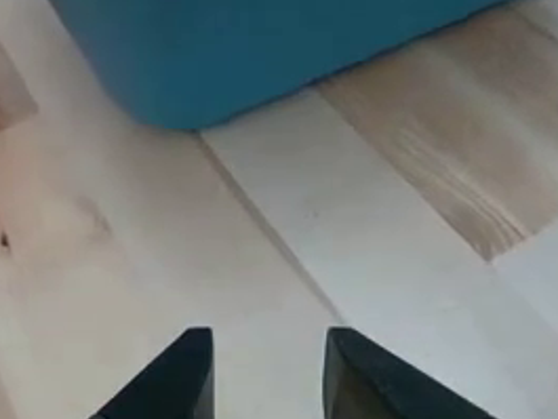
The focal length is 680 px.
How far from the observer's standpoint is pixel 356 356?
3.64 inches

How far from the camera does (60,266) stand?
21.4 centimetres

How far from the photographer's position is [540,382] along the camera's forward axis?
18.2 centimetres

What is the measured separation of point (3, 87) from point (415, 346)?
18.6cm

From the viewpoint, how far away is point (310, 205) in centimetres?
22.0

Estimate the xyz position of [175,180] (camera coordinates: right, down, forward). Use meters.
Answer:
(-0.035, -0.010, 0.231)

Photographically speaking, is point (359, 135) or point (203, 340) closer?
point (203, 340)

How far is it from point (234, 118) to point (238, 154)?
0.054ft

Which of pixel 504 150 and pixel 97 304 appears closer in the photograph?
pixel 97 304

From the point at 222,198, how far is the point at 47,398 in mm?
83

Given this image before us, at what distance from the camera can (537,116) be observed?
232 millimetres

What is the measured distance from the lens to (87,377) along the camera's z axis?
192 mm

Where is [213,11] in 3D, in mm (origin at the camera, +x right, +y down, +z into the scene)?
(-19, -54, 190)

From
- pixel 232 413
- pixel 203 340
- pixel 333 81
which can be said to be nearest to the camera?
pixel 203 340

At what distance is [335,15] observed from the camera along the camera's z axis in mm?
217

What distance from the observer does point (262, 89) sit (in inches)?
9.05

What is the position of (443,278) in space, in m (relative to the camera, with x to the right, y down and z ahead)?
(0.046, 0.020, 0.201)

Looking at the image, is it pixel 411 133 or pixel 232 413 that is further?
pixel 411 133

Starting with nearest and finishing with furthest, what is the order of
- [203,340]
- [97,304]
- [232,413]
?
[203,340]
[232,413]
[97,304]

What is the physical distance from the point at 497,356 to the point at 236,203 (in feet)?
0.296

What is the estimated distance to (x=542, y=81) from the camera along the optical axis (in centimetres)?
24.1

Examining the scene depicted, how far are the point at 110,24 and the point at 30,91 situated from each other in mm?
93

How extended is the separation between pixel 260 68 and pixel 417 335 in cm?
9.5
